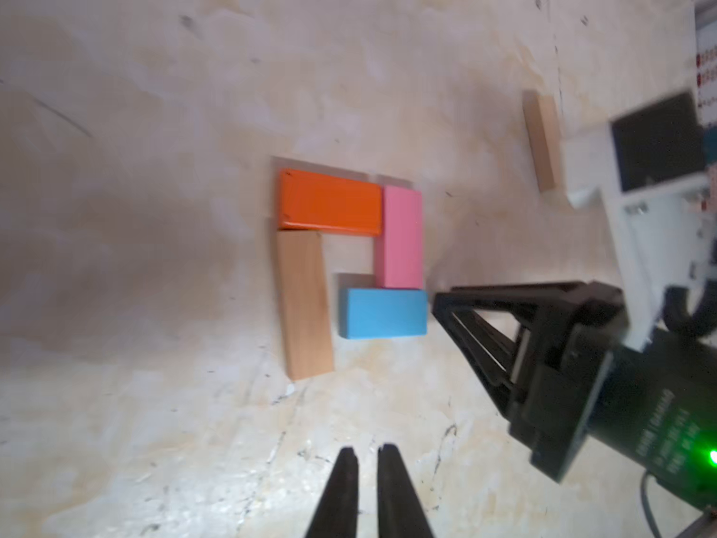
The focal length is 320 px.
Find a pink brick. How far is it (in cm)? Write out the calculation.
Location: (397, 253)
Endpoints: (399, 187), (399, 288)
Span in pixels = 288 - 187 = 101 px
True span ~ 6.0 cm
Depth = focal length * true span / span in pixels = 320 * 6.0 / 101 = 19.0 cm
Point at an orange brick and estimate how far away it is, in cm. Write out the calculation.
Location: (324, 203)
Endpoints: (279, 198), (381, 206)
Span in pixels = sqrt((381 - 279)**2 + (206 - 198)**2) = 102 px
True span ~ 6.1 cm
Depth = focal length * true span / span in pixels = 320 * 6.1 / 102 = 19.1 cm
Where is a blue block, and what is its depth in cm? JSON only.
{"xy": [378, 314], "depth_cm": 19.4}
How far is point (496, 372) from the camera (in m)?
0.18
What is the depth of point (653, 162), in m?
0.12
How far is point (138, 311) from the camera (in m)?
0.15
